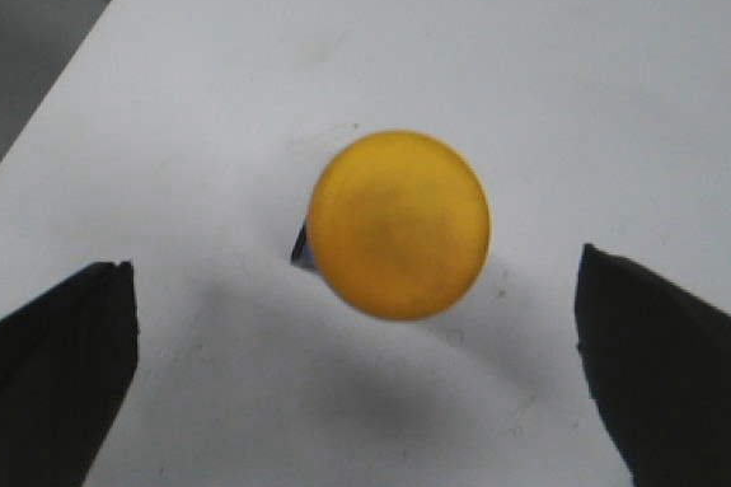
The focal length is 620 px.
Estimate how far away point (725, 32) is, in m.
0.23
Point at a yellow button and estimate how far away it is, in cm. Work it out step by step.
Pixel: (398, 219)
Edges: (333, 159), (465, 292)
Span in pixels = sqrt((465 - 333)**2 + (292 - 159)**2) = 187 px
True span ~ 3.9 cm
Distance = focal length * true span / span in pixels = 620 * 3.9 / 187 = 12.9 cm
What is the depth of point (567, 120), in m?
0.22
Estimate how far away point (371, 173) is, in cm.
12.9
